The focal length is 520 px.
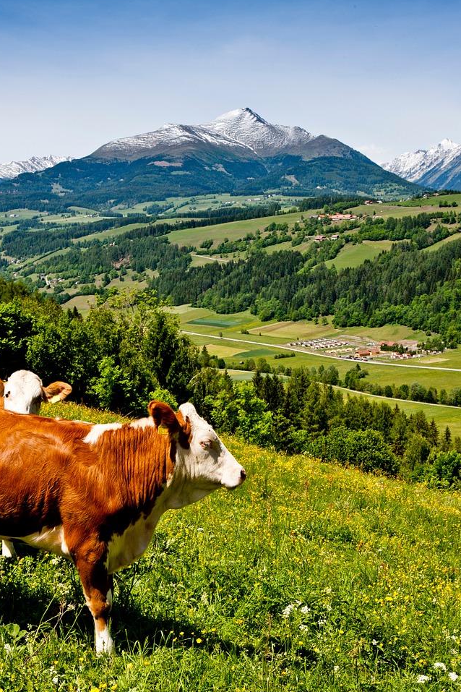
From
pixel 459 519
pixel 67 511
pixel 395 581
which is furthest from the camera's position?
pixel 459 519

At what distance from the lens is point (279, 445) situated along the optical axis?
5033 centimetres

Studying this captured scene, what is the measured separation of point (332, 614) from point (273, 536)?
269 cm

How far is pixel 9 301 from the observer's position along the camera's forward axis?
214 ft

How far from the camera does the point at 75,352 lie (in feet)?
194

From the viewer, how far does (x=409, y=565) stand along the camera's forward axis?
307 inches

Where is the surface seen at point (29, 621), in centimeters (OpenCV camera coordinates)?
(-199, 273, 494)

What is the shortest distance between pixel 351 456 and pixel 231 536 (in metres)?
74.9

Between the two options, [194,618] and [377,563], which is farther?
[377,563]

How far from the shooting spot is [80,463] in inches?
181

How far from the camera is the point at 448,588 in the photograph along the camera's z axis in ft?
22.4

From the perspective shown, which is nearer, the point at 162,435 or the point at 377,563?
the point at 162,435

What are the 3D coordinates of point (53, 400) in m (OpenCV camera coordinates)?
(-2.39, 0.75, 6.95)

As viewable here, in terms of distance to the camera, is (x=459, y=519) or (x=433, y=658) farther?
(x=459, y=519)

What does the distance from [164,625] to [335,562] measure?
317 cm

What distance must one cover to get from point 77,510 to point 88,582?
25.5 inches

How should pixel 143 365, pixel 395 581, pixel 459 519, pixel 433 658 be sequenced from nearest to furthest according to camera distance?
pixel 433 658 → pixel 395 581 → pixel 459 519 → pixel 143 365

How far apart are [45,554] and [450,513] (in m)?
9.34

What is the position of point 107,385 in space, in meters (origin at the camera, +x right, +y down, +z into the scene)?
(-12.70, 4.14, 53.28)

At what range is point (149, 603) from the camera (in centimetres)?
549

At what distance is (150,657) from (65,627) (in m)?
0.96

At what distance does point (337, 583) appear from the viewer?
657 centimetres

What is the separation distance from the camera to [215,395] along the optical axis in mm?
72221
